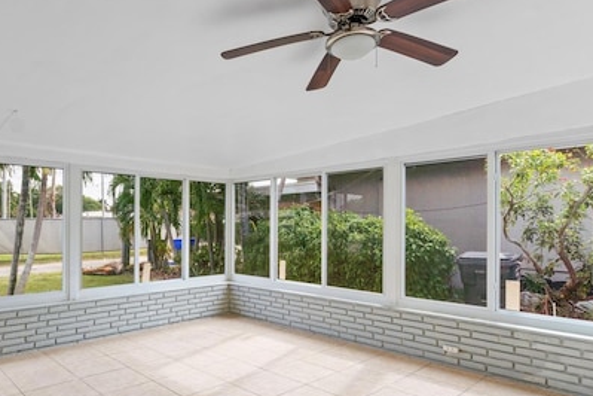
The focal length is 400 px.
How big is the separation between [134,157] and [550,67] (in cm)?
430

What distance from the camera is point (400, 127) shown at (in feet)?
15.5

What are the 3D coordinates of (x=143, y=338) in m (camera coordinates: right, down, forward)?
(-1.96, 1.79, 4.70)

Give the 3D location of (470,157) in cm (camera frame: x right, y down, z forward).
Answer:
(174, -39, 460)

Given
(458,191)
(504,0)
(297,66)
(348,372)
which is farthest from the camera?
(458,191)

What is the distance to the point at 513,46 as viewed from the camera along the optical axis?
3143mm

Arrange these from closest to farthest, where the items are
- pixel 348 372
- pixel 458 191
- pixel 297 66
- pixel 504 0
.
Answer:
pixel 504 0 < pixel 297 66 < pixel 348 372 < pixel 458 191

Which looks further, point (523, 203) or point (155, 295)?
point (155, 295)

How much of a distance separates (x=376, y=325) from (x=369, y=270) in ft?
2.27

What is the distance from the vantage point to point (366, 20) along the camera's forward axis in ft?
7.61

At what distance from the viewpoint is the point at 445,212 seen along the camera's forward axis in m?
4.74

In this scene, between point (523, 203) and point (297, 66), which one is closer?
point (297, 66)

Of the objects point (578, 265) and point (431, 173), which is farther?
point (431, 173)

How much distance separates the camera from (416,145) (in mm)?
4738

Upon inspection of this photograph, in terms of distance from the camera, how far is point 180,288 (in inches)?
225

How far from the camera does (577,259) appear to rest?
4.05m

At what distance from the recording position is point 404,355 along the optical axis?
15.0ft

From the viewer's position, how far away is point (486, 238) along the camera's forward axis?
4430 mm

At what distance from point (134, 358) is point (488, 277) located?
12.4 ft

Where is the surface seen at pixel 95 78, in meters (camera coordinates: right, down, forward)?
(-1.55, -0.92, 2.95)

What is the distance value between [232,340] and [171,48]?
353 centimetres

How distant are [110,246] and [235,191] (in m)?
2.31
